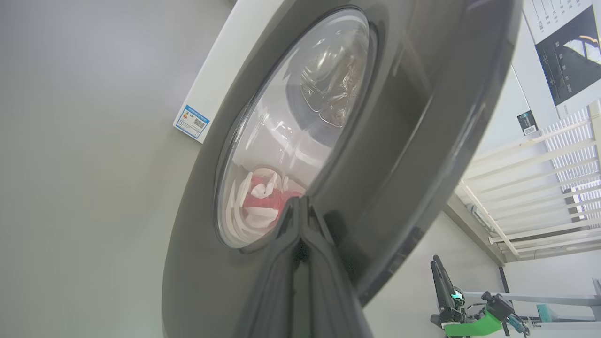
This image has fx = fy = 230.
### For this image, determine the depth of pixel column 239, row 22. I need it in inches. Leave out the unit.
16.1

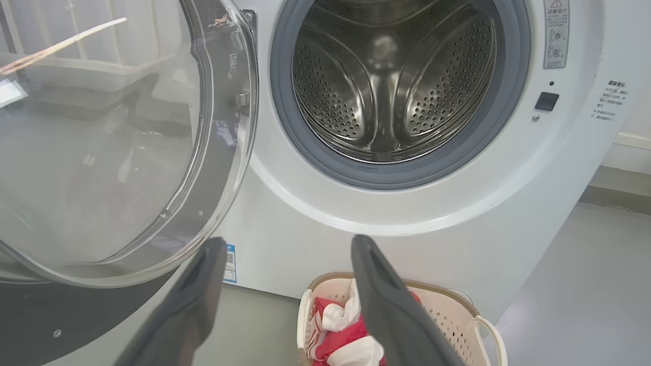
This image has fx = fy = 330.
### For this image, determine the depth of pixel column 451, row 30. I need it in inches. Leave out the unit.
24.9

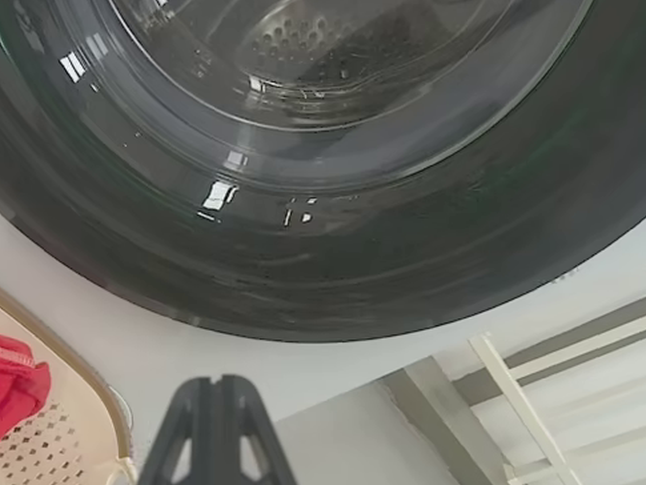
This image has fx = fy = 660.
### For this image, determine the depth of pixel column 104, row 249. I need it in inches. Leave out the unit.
15.8

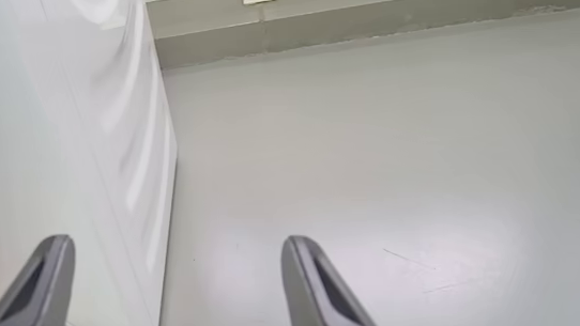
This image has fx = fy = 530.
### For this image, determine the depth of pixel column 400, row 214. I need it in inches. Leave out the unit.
27.9

